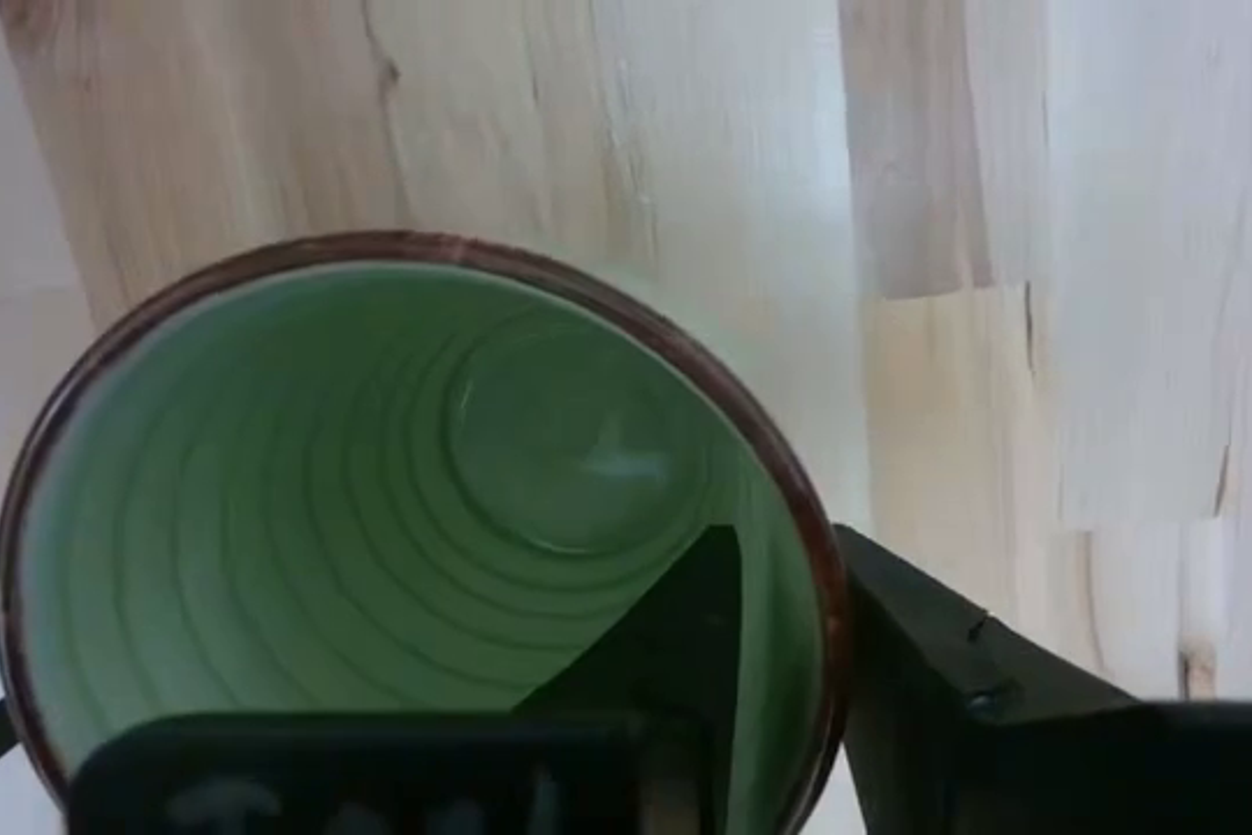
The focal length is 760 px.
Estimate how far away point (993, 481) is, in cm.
18.3
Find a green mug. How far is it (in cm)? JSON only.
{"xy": [383, 455], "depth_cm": 14.6}
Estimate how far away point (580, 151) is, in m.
0.17
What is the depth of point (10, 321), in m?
0.17
